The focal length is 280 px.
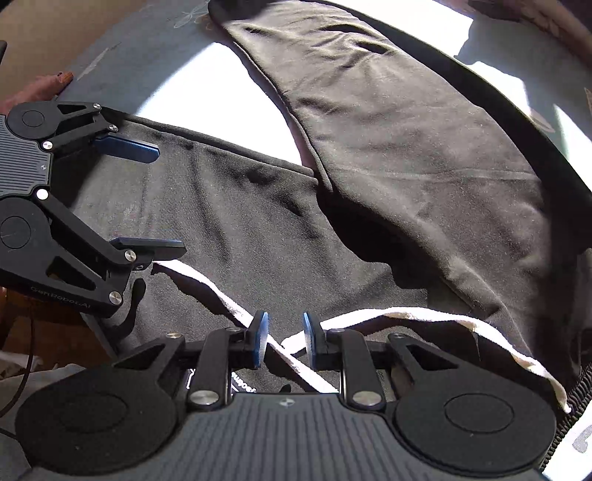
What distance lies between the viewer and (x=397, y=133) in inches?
9.11

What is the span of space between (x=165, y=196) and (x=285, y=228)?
13.8 cm

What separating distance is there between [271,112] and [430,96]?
17.7 centimetres

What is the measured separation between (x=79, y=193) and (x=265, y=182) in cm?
28.7

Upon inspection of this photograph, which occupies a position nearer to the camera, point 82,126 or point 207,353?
point 207,353

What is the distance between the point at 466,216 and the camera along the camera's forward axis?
0.20 m

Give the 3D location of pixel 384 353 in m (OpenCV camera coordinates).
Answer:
(0.031, 0.033, 0.085)

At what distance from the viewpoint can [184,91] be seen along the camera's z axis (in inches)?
12.15

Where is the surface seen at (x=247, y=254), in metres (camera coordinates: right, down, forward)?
(-0.036, -0.001, 0.227)

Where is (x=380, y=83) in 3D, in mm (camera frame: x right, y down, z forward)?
(100, -191, 253)

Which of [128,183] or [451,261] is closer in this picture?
[451,261]

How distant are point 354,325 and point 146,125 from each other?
0.34 m

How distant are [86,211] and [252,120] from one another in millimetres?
245

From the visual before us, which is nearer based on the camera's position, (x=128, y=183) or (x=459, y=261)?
(x=459, y=261)

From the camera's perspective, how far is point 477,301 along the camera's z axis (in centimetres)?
16.2

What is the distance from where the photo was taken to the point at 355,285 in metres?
0.20

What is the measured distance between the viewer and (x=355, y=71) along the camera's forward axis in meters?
0.27

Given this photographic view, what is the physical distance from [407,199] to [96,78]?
682 millimetres

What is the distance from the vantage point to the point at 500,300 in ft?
0.52

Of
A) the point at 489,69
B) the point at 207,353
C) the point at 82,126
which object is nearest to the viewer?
the point at 207,353

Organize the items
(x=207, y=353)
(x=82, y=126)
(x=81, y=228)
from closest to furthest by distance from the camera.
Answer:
(x=207, y=353) → (x=81, y=228) → (x=82, y=126)

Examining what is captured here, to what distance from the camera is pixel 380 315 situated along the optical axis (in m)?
0.19

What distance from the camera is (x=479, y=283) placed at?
0.550 ft
